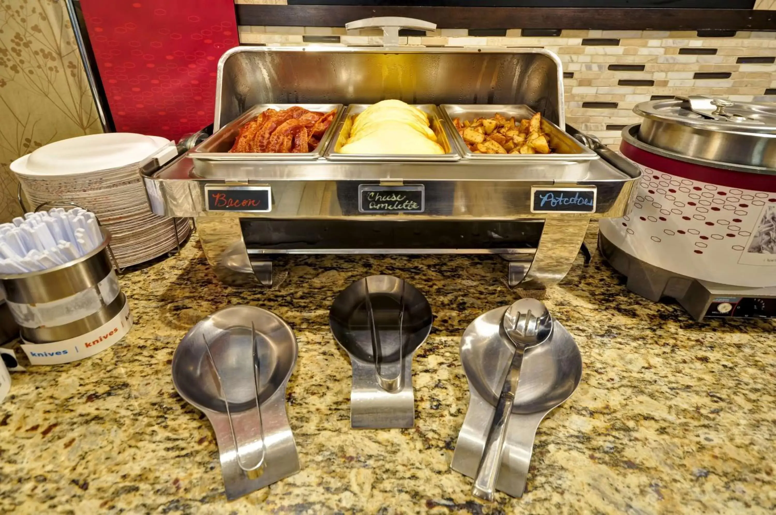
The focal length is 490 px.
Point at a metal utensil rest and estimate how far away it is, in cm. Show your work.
Location: (242, 392)
Edge pixels: (225, 309), (261, 487)
Size in the image = √((261 - 225)² + (487 - 309)²) = 182 px
Real size ≈ 18.2 cm
Depth = focal length × real size / size in the image = 490 × 18.2 / 182 = 49.0 cm
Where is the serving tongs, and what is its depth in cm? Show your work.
Location: (511, 392)
Edge pixels: (483, 497), (536, 300)
Size in the image = √((536 - 483)² + (497 - 300)²) = 204 px
Real size ≈ 20.6 cm
Depth = focal length × real size / size in the image = 490 × 20.6 / 204 = 49.5 cm
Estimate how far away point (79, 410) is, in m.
0.478
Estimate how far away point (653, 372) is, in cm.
53.0
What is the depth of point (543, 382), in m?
0.500
